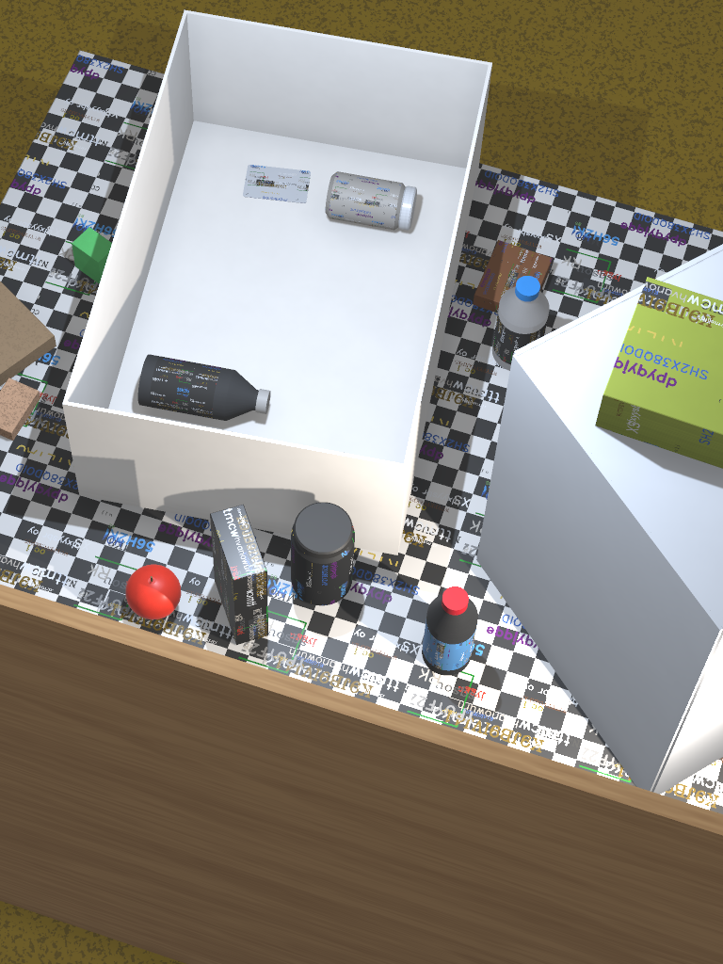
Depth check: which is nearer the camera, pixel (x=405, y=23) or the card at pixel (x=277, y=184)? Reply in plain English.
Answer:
Of pixel (x=405, y=23) and the card at pixel (x=277, y=184), the one in front from the camera's view is the card at pixel (x=277, y=184).
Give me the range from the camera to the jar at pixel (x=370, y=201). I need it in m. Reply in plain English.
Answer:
In camera coordinates, the jar at pixel (x=370, y=201) has a depth of 2.71 meters.
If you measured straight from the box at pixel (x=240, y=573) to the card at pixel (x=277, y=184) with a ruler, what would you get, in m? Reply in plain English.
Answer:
The Euclidean distance from the box at pixel (x=240, y=573) to the card at pixel (x=277, y=184) measures 0.69 meters.
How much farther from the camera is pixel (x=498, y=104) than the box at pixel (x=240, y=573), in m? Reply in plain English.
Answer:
Pixel (x=498, y=104) is more remote from the camera than the box at pixel (x=240, y=573) by 1.38 meters.
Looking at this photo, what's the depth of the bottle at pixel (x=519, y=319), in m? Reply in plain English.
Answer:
The bottle at pixel (x=519, y=319) is at a depth of 2.57 meters.
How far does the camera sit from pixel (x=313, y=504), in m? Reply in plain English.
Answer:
Pixel (x=313, y=504) has a depth from the camera of 2.41 meters.
